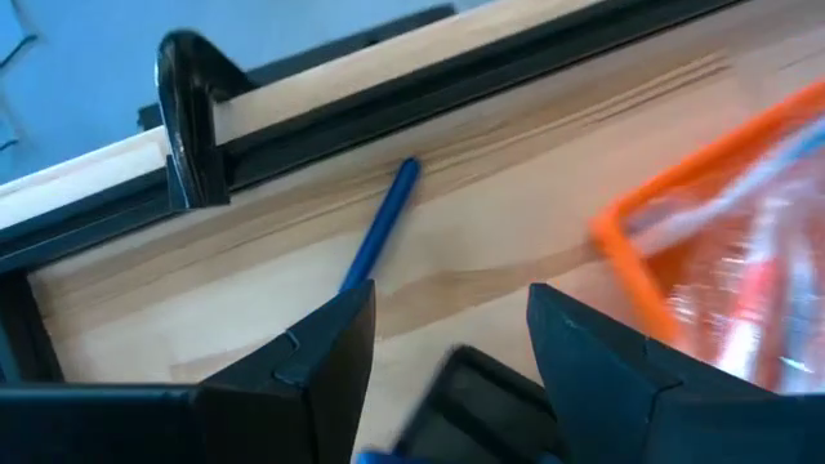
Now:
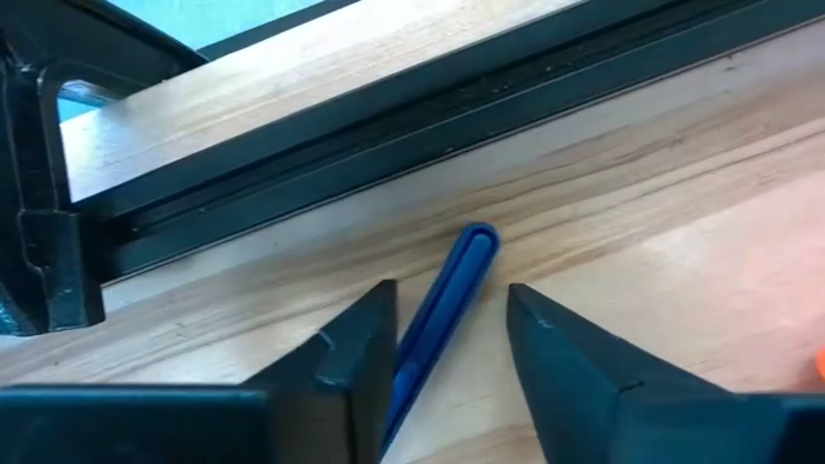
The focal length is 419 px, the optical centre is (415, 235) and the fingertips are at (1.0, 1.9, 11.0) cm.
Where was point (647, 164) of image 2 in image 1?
[498, 134]
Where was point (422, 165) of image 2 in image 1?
[386, 130]
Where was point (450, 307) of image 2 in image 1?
[392, 209]
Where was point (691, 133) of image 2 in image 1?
[518, 119]
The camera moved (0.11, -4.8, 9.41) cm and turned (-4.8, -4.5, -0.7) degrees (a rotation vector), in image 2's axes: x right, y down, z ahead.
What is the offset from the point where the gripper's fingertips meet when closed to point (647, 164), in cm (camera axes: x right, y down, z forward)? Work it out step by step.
Same point in image 1: (498, 134)
Lens distortion: small
Corrected for the turn = (498, 134) rotated by (4.8, 4.5, 0.7) degrees = (537, 95)
Disparity in x = 537 - 647 = -110 px
Pixels from centre = 537 - 415 = 122 px
Depth = (focal length * move right - pixels from centre * move ahead) / disparity = (419 * 0.11 - 122 * 9.41) / (-110) = (46.09 - 1148.02) / (-110) = -1101.93 / (-110) = 10.0 cm
Right of the camera = (x - centre x) * depth / focal length = (647 - 415) * 10.0 / 419 = 5.5 cm
Down from the camera = (y - centre y) * depth / focal length = (164 - 235) * 10.0 / 419 = -1.7 cm
Offset = (right, down, depth) - fingertips = (5.5, -1.7, 10.0) - (1.0, 1.9, 11.0) = (4.5, -3.6, -1.0) cm
Is that point where the fingertips would close? no
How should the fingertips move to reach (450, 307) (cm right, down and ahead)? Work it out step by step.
Same point in image 1: (392, 209)
Lens distortion: small
Corrected for the turn = (392, 209) rotated by (4.8, 4.5, 0.7) degrees = (425, 173)
Disparity in y = 173 - 307 = -134 px
Pixels from centre = 173 - 235 = -62 px
Depth = (focal length * move down - pixels from centre * move ahead) / disparity = (419 * (-4.8) - (-62) * 9.41) / (-134) = (-2011.2 - (-583.42)) / (-134) = -1427.78 / (-134) = 10.7 cm
Right of the camera = (x - centre x) * depth / focal length = (450 - 415) * 10.7 / 419 = 0.9 cm
Down from the camera = (y - centre y) * depth / focal length = (307 - 235) * 10.7 / 419 = 1.8 cm
Offset = (right, down, depth) - fingertips = (0.9, 1.8, 10.7) - (1.0, 1.9, 11.0) = (-0.1, -0.1, -0.3) cm
Is that point where the fingertips would close? yes
